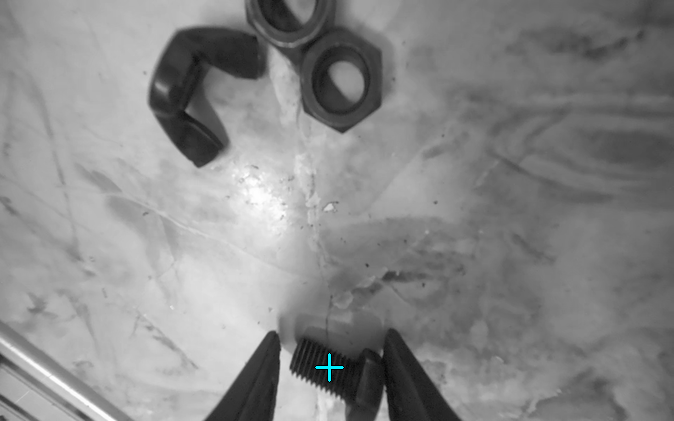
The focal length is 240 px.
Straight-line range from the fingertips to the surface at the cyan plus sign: 0.3 inches.
